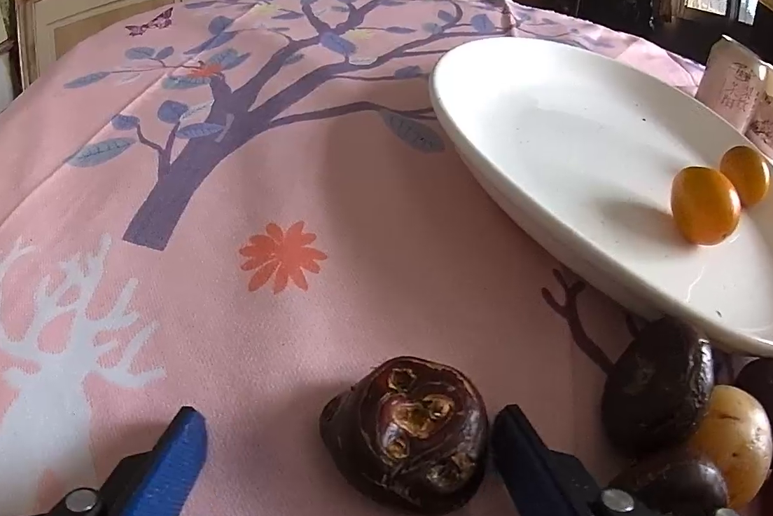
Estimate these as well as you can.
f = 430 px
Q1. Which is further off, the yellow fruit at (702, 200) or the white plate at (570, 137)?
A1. The white plate

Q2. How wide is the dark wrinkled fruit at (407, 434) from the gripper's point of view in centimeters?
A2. 3.9 cm

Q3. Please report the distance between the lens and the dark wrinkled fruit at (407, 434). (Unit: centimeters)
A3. 9.8 cm

